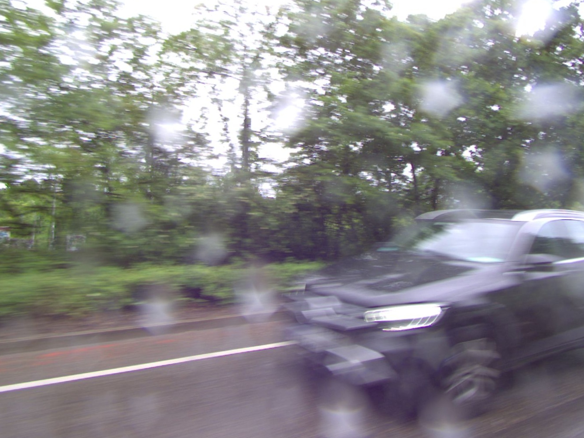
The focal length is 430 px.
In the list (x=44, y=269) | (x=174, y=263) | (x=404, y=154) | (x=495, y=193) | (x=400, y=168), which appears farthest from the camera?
(x=400, y=168)

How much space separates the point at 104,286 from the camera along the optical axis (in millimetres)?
5593

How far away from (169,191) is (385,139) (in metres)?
4.25

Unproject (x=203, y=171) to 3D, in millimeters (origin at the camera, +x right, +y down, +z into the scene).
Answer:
(-1635, -850, 7810)

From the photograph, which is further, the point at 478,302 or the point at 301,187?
the point at 301,187

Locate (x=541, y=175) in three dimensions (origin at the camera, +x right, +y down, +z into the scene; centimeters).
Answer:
(647, -110, 1184)

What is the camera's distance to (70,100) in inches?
302

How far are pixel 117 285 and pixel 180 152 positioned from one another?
3.66 meters

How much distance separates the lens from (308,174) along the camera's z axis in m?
8.89

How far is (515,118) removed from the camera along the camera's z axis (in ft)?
31.8

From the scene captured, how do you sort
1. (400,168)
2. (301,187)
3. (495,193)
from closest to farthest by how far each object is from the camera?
(301,187) < (495,193) < (400,168)

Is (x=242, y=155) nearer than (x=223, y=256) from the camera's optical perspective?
No

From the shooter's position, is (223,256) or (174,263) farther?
(223,256)

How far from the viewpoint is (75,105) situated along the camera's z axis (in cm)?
727

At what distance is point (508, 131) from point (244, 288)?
841cm

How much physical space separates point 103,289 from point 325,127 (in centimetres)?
473

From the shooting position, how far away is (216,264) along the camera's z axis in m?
7.25

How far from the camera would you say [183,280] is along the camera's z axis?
21.2 ft

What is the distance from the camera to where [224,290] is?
6535mm

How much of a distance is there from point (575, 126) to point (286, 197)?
7516 millimetres

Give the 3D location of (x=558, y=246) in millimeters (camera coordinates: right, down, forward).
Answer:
(2967, 296, 5091)

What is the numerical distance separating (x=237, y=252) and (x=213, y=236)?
100 centimetres

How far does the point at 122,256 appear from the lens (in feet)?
22.6
